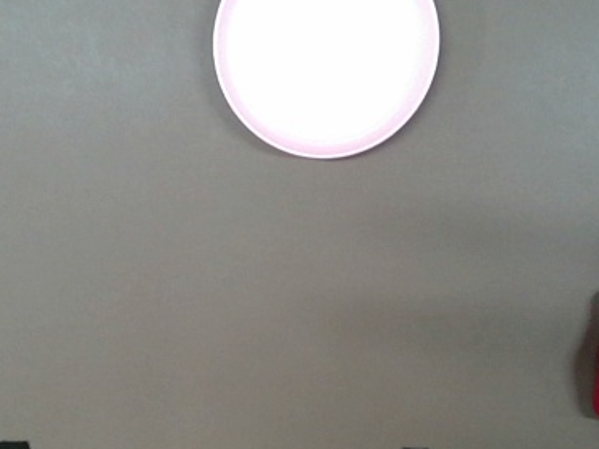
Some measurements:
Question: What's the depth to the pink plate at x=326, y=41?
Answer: about 57.7 cm

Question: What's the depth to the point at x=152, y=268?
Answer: about 61.4 cm

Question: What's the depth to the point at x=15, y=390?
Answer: about 63.1 cm

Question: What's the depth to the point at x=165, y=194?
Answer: about 60.3 cm

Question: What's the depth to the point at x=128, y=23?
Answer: about 57.8 cm

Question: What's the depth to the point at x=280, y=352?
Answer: about 62.9 cm

